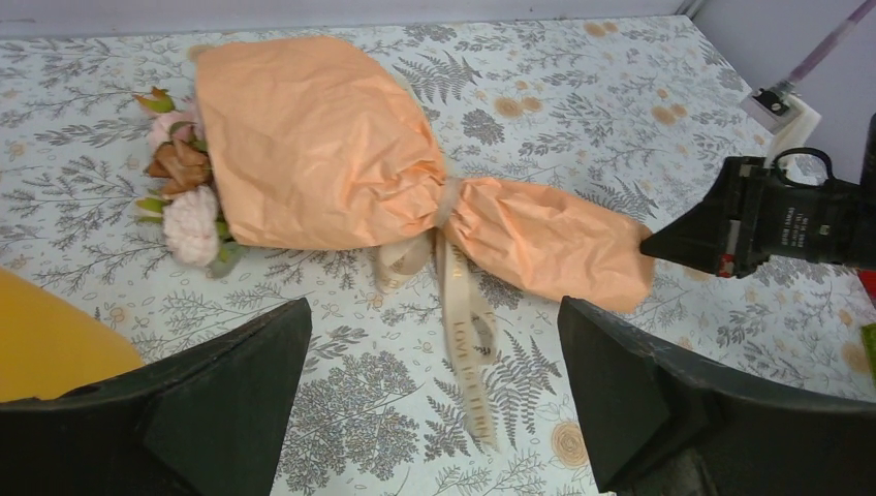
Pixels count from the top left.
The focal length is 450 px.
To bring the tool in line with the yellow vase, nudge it left.
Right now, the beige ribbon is 31.0 centimetres from the gripper tips.
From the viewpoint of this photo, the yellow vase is 24.7 centimetres away.
